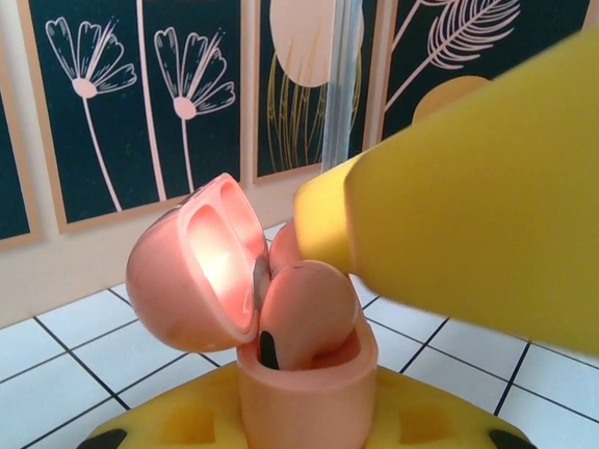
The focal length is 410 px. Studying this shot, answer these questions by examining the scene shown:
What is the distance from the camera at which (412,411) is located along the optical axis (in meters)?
0.067

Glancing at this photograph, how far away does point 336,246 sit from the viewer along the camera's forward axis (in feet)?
0.252

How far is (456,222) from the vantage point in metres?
0.038

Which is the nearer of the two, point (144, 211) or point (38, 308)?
point (38, 308)

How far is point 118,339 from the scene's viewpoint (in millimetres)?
483

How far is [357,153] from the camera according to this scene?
3.018ft

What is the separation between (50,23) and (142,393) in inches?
16.30

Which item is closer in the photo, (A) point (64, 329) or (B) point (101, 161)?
(A) point (64, 329)

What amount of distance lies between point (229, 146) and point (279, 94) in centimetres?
15.0

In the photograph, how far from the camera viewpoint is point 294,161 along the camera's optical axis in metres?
0.860

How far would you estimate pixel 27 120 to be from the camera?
1.506 ft

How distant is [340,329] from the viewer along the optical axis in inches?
2.63

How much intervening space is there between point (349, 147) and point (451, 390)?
0.605 meters

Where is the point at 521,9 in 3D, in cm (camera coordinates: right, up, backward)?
(35.7, 34.5, -67.0)

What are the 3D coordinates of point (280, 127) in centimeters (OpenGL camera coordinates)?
(-3.7, 18.6, -79.6)

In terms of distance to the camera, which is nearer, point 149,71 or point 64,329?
point 64,329

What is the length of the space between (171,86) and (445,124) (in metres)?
0.615

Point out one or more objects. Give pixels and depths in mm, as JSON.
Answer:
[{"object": "salmon-pink charging case", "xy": [301, 400], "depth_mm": 53}]
